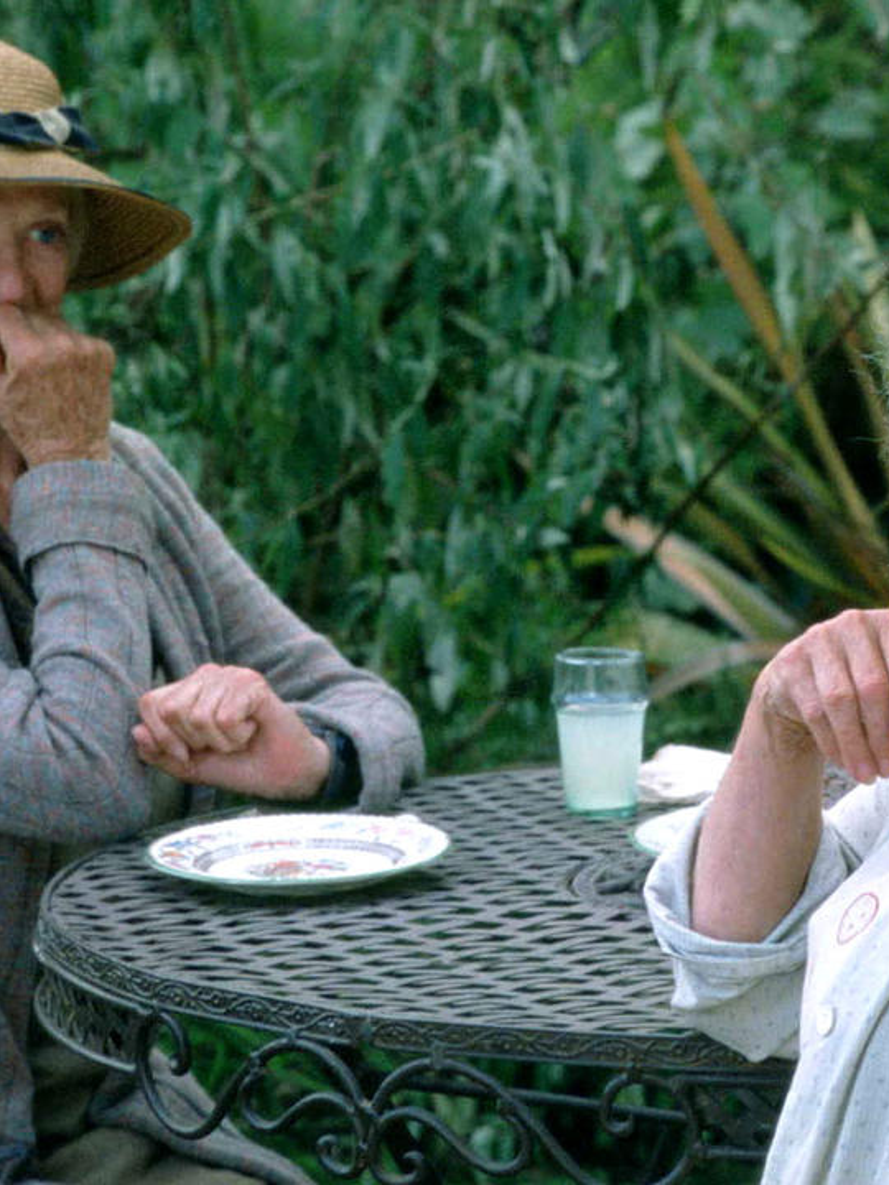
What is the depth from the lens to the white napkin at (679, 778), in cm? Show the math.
Opposite edges: (639, 771), (724, 771)
Physical size across the line of sight ≈ 9.8 cm
Apparent size = 724 - 639 = 85 px
Focal length ≈ 2210 px
Distance from the camera = focal length × physical size / apparent size = 2210 × 9.8 / 85 = 254.8 cm
